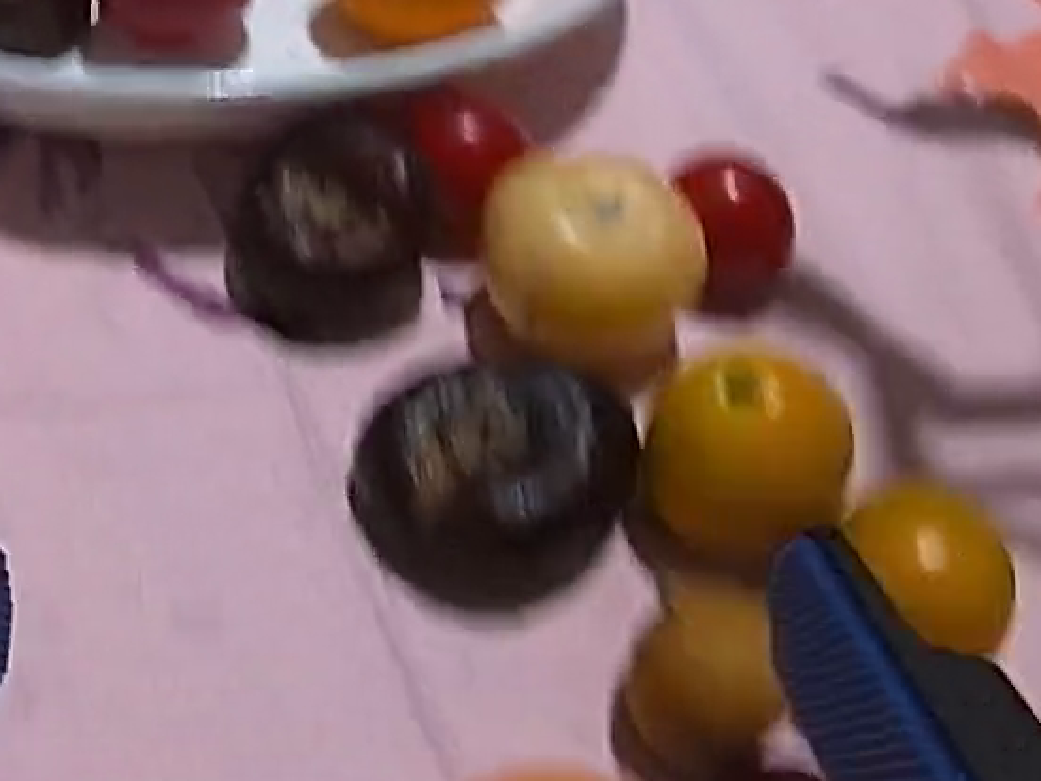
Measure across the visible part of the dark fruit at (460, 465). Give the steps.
Real size ~ 4.4 cm
Edges: (364, 426), (614, 528)
Size in the image = sqrt((614 - 364)**2 + (528 - 426)**2) = 270 px
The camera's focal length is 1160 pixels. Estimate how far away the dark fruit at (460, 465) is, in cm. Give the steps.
Depth = focal length * real size / size in the image = 1160 * 4.4 / 270 = 18.9 cm
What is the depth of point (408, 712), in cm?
16.8
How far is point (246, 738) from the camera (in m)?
0.162
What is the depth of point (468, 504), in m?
0.178
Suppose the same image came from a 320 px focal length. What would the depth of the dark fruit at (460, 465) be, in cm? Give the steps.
Depth = focal length * real size / size in the image = 320 * 4.4 / 270 = 5.2 cm
